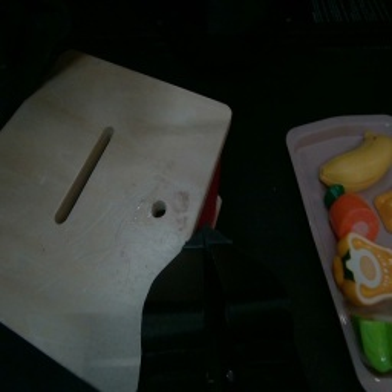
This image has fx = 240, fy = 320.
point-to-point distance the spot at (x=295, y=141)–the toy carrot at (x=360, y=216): 106 mm
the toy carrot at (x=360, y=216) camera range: 241 mm
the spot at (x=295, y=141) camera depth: 311 mm
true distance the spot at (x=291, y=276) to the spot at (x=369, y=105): 242 mm
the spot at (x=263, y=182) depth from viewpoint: 299 mm
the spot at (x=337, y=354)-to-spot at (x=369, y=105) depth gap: 121 mm
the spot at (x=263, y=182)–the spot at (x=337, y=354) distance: 154 mm
